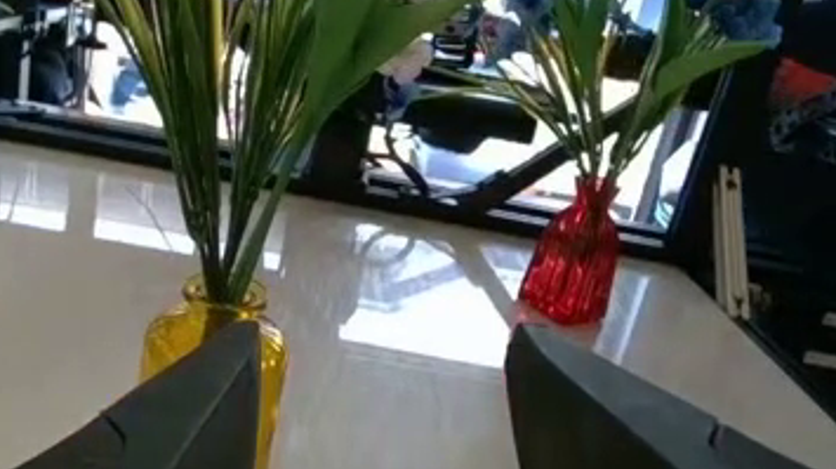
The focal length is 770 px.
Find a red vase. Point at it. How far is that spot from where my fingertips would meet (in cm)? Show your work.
Where the fingertips would meet: pixel (390, 358), depth: about 11.0 cm
Red vase: pixel (575, 253), depth: about 60.3 cm
Forward = object depth - fingertip depth = 60.3 - 11.0 = 49.3 cm
Right of the fingertips: about 19.3 cm
Down from the fingertips: about 0.4 cm
Straight-line distance = sqrt(forward^2 + right^2 + down^2) = sqrt(49.3^2 + 19.3^2 + 0.4^2) = 52.9 cm
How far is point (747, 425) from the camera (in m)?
0.510
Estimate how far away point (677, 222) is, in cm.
79.7
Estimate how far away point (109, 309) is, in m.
0.508
